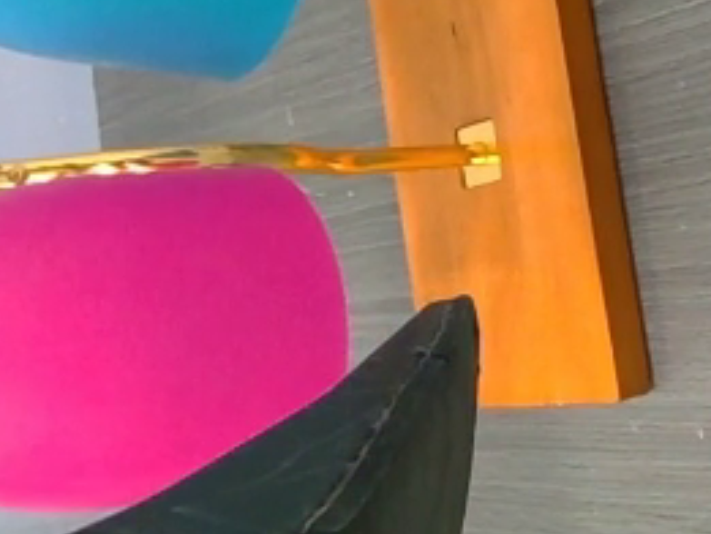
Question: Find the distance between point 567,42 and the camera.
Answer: roughly 17 in

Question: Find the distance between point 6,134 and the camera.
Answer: roughly 36 in

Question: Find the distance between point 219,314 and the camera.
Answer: roughly 11 in

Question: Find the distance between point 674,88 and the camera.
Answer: roughly 17 in

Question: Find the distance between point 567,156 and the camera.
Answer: roughly 18 in

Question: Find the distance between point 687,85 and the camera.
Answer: roughly 16 in

